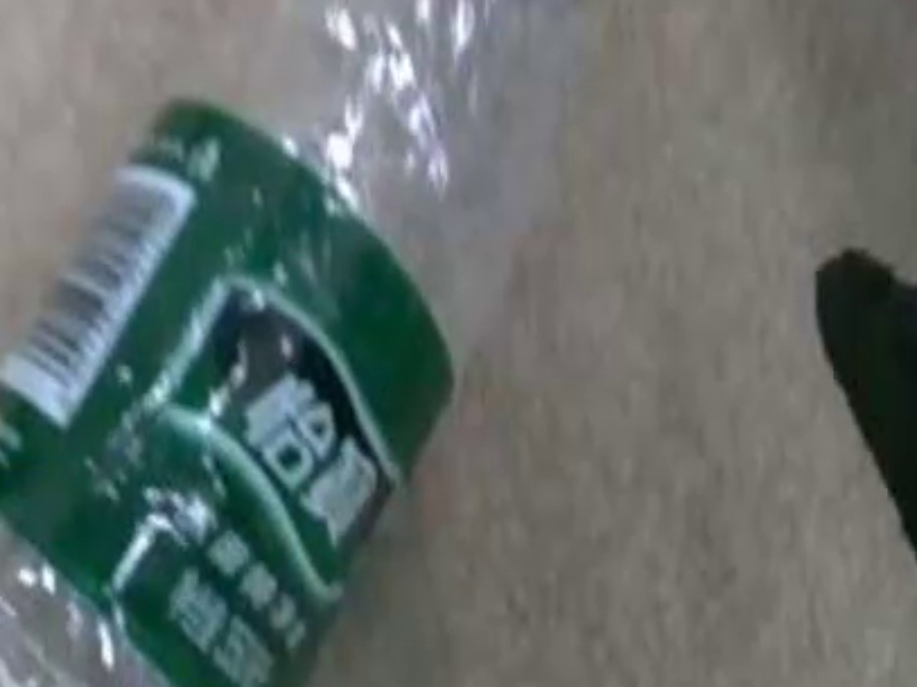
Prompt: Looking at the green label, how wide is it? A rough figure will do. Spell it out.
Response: Fifty-two millimetres.

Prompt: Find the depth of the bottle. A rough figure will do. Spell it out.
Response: One hundred forty-two millimetres.

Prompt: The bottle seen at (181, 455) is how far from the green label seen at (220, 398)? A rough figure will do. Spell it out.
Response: Seven millimetres.

